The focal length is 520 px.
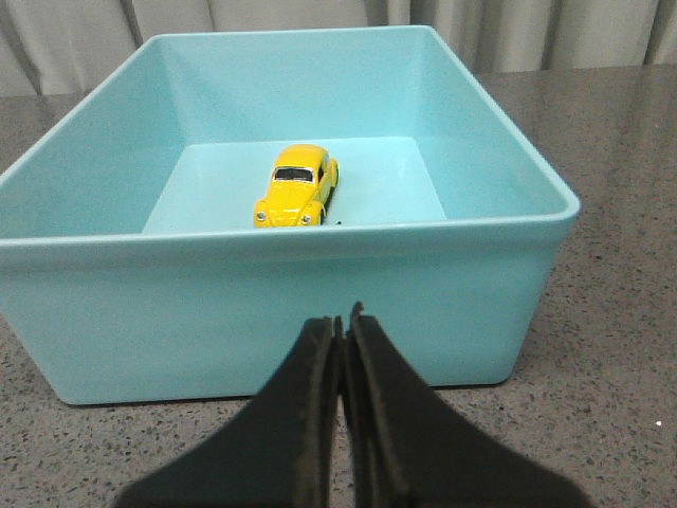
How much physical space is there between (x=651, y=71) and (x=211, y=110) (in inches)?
20.94

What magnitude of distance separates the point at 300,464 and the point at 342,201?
0.342 metres

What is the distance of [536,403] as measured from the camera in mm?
241

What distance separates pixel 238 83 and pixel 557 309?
324mm

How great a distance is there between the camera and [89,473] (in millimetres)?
220

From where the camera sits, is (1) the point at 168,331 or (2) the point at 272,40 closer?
(1) the point at 168,331

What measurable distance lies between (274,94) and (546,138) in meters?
0.256

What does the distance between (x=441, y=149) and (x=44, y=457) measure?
0.307 metres

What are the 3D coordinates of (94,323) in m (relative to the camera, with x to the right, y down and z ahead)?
(-0.098, 0.037, 0.210)

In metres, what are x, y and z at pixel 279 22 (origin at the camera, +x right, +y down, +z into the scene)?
(-0.072, -0.250, 0.627)

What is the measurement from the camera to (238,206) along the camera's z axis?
1.304 ft

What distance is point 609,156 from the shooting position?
0.453 m

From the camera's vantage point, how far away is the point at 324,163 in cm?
38.5

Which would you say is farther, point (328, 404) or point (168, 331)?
point (168, 331)

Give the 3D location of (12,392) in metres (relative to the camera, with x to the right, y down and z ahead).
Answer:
(-0.161, 0.080, 0.258)

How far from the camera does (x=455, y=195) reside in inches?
13.90

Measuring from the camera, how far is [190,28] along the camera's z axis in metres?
0.608

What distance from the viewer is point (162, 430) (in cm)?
23.6

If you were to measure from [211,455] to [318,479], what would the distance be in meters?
0.015

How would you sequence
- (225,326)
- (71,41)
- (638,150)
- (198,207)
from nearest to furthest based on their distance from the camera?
(225,326), (198,207), (638,150), (71,41)

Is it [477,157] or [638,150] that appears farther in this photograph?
[638,150]

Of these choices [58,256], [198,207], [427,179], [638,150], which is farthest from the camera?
[638,150]

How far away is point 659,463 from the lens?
21.5cm
